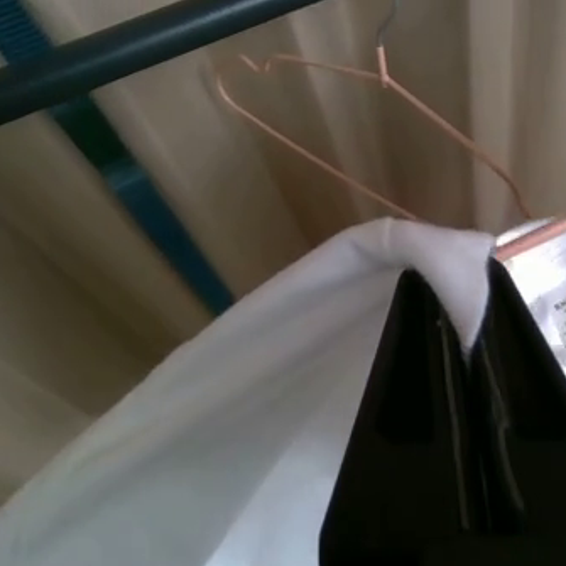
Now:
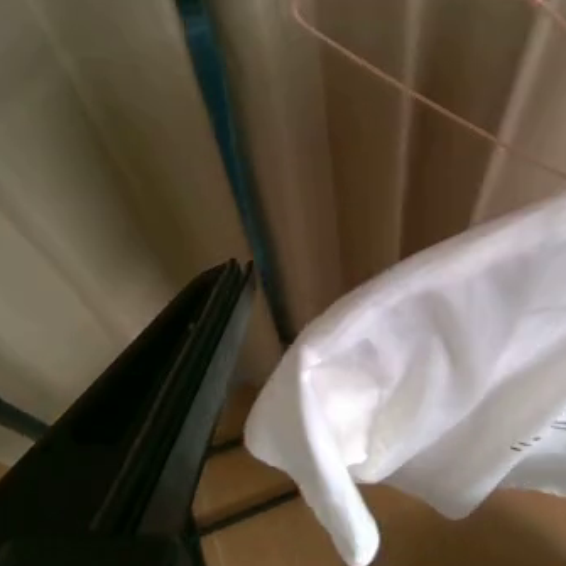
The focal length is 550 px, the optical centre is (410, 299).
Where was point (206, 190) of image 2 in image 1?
[180, 310]
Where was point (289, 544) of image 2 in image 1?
out of view
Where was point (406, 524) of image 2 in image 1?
out of view
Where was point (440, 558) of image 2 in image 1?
out of view
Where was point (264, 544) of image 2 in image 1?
out of view
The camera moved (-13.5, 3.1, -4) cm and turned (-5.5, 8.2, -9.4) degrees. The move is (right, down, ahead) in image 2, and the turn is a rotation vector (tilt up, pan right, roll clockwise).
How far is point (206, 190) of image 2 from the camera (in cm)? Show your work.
Same point in image 1: (180, 310)
Lens distortion: small
Without the rotation = (180, 310) rotated by (5.5, -8.2, 9.4) degrees = (85, 208)
Shift in x = 85 - 206 = -121 px
Pixels from centre = 85 - 410 = -325 px
Depth = (focal length * move right - pixels from centre * move ahead) / shift = (550 * (-13.5) - (-325) * (-4)) / (-121) = (-7425 - 1300) / (-121) = -8725 / (-121) = 72.1 cm
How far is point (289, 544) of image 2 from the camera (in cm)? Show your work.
Same point in image 1: out of view, so can't triangulate
Depth by eye ≈ 121.6 cm
